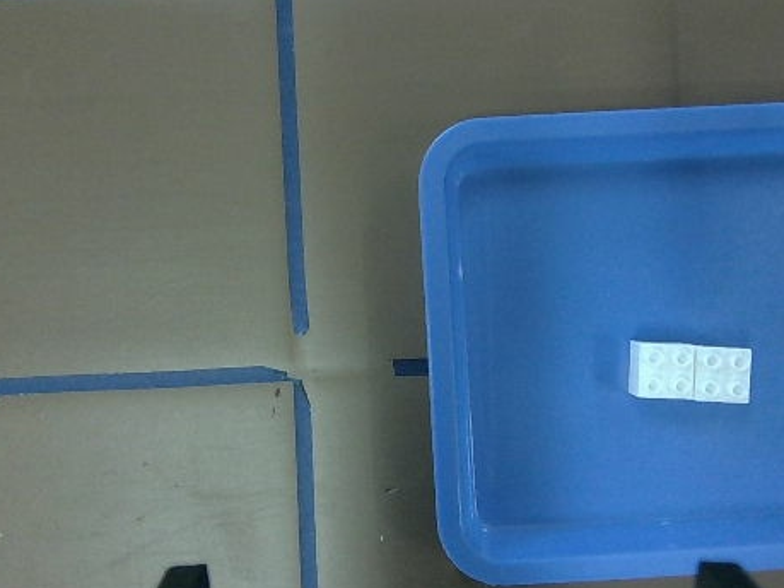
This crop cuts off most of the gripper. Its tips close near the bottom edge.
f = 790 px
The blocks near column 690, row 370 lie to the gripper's right.
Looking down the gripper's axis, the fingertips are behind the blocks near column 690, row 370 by two hundred ninety-nine millimetres.
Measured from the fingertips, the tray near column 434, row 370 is two hundred eighty-eight millimetres away.
